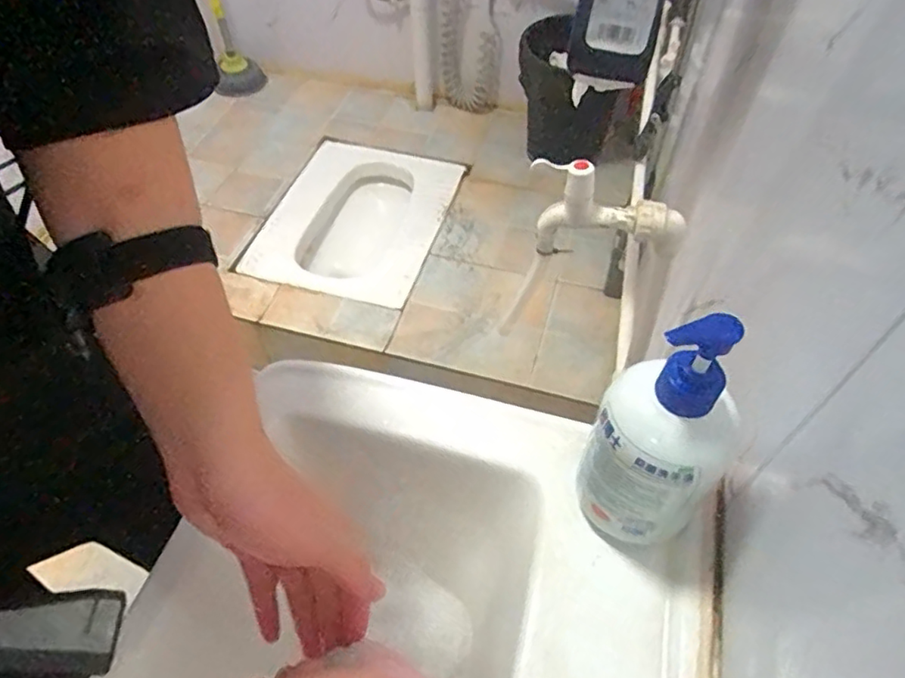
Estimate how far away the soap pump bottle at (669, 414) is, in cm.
34.9
